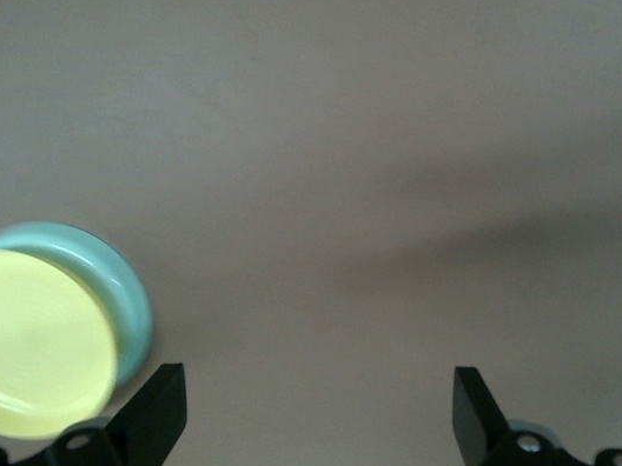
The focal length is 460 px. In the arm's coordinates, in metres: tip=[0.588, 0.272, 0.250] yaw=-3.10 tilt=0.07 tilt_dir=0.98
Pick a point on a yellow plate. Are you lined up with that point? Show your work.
Yellow plate: at (34, 340)
Where the gripper would land: (352, 229)
Offset right in the picture: about -0.276 m
Offset up in the picture: about -0.088 m
Picture right, in the arm's axes = (cos(yaw), sin(yaw)) = (cos(-3.10), sin(-3.10)) = (-0.999, -0.042)
Picture up, in the arm's axes = (-sin(yaw), cos(yaw)) = (0.042, -0.999)
Move = offset right * picture right + offset up * picture up = -0.276 * (-0.999, -0.042) + (-0.088) * (0.042, -0.999) = (0.272, 0.100) m
New position = tip + move = (0.588, 0.272) + (0.272, 0.100) = (0.860, 0.372) m
Length of the move = sqrt(0.272^2 + 0.100^2) = 0.290 m
Lined up (within 0.02 m)? 0.290 >= 0.02, so no
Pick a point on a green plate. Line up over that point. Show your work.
Green plate: at (118, 280)
Where the gripper would land: (352, 229)
Offset right in the picture: about -0.210 m
Offset up in the picture: about -0.041 m
Picture right, in the arm's axes = (cos(yaw), sin(yaw)) = (cos(-3.10), sin(-3.10)) = (-0.999, -0.042)
Picture up, in the arm's axes = (-sin(yaw), cos(yaw)) = (0.042, -0.999)
Move = offset right * picture right + offset up * picture up = -0.210 * (-0.999, -0.042) + (-0.041) * (0.042, -0.999) = (0.208, 0.050) m
New position = tip + move = (0.588, 0.272) + (0.208, 0.050) = (0.796, 0.322) m
Length of the move = sqrt(0.208^2 + 0.050^2) = 0.214 m
Lined up already (within 0.02 m)? 0.214 >= 0.02, so no
